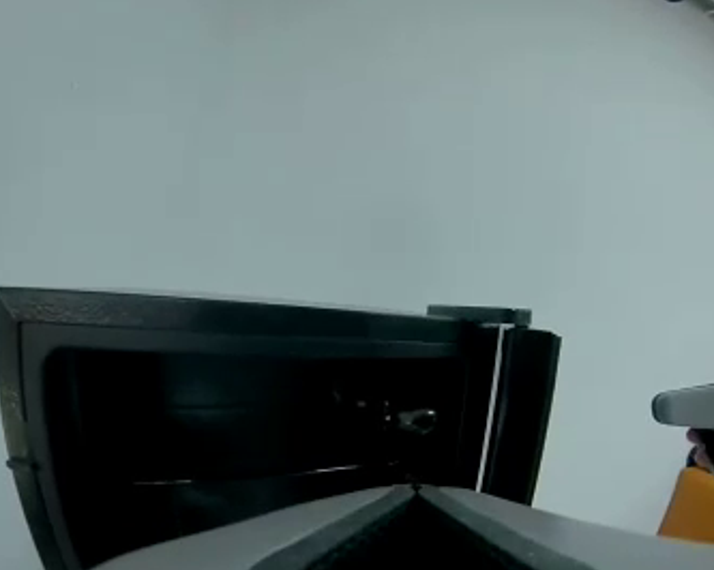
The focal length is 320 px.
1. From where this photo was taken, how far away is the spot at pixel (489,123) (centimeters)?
88.8 cm
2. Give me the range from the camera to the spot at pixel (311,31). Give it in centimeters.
92.9 cm
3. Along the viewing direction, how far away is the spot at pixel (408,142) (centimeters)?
90.6 cm
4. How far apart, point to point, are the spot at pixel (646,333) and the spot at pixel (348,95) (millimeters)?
1220 mm
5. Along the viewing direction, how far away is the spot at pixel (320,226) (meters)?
0.911 m
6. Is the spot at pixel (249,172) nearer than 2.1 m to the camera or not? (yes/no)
Yes
